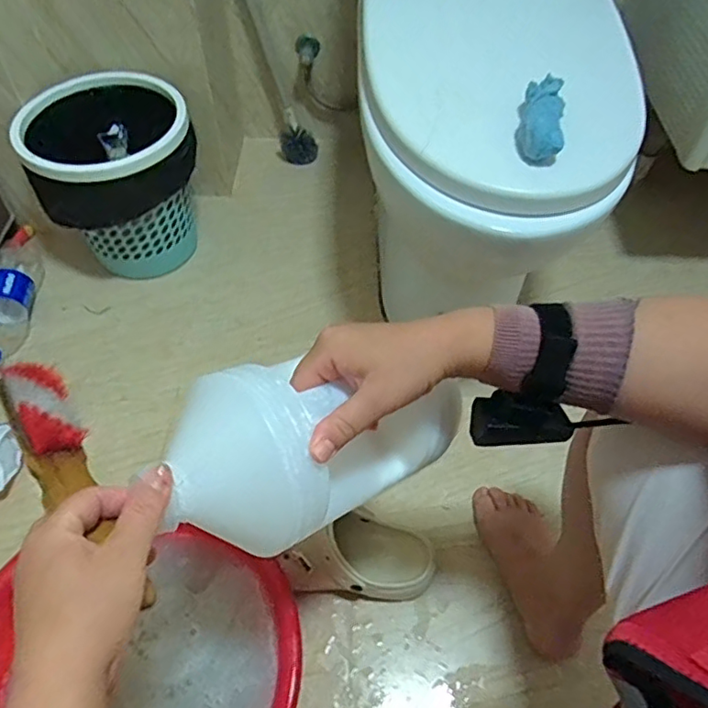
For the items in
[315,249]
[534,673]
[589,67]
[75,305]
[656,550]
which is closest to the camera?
[656,550]

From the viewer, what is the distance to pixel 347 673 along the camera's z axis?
0.710 meters

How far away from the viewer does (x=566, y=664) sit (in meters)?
0.698

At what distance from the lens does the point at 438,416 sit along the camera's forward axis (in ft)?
1.529

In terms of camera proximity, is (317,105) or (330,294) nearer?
(330,294)

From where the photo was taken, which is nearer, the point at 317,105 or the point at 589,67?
the point at 589,67

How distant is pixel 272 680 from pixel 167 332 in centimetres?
59.6

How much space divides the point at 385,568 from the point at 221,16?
1.010 meters

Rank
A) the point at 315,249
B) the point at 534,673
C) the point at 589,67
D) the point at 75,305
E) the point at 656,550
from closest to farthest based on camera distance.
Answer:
the point at 656,550 < the point at 534,673 < the point at 589,67 < the point at 75,305 < the point at 315,249

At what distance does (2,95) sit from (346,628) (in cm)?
95.0

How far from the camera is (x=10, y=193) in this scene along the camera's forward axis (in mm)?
1038

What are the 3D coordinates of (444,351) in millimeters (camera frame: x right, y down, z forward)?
(60, -2, 379)

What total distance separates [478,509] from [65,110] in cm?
93.2

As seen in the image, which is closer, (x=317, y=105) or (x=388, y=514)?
(x=388, y=514)

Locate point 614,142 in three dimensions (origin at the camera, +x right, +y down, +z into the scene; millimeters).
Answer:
(334, -271, 732)

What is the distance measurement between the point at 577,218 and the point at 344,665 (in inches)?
23.74

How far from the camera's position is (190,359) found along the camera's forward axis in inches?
38.14

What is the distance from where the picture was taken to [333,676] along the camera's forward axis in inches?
27.83

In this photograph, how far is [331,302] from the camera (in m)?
1.051

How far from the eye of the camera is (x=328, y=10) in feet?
3.621

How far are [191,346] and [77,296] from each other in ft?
0.791

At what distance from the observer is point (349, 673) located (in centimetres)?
71.1

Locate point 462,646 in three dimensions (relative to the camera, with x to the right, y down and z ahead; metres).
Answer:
(0.139, 0.373, 0.729)
